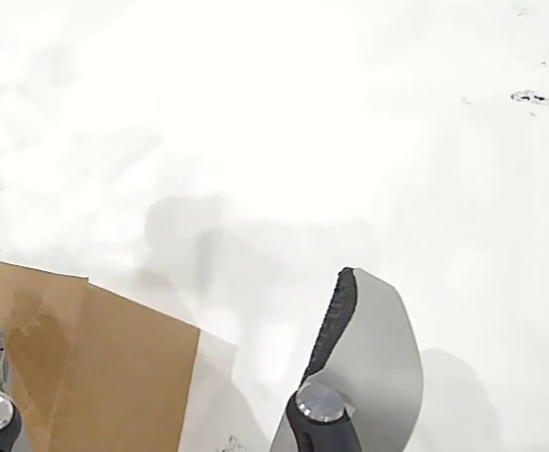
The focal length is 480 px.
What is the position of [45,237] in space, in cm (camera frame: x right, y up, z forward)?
(-13.4, -0.7, 25.3)

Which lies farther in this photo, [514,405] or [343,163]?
[343,163]

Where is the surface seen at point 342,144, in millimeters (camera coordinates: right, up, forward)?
(25, 32, 211)

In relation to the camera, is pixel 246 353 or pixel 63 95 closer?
pixel 246 353

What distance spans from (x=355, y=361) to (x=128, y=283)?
16.3cm

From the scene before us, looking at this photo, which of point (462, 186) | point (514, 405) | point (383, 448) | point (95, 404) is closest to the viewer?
point (383, 448)

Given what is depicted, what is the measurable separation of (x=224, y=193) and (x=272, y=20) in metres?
0.09

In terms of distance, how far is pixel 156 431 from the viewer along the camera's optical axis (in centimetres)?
16.5

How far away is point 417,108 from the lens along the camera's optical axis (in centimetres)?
20.6

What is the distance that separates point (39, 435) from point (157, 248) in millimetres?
121

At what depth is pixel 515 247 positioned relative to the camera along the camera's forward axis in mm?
176

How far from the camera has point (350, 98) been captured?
0.22m

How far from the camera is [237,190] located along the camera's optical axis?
22.0 cm

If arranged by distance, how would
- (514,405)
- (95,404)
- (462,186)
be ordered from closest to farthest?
(95,404), (514,405), (462,186)

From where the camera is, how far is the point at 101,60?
0.29m

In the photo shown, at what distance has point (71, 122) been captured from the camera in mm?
278

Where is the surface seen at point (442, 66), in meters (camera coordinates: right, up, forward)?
(0.063, 0.061, 0.210)

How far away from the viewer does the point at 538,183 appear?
0.18 meters

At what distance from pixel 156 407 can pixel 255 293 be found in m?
0.06

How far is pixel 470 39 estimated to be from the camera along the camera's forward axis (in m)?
0.21

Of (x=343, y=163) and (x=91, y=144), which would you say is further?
(x=91, y=144)

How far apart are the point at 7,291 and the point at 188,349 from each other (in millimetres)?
86

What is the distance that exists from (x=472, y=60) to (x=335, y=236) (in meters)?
0.09
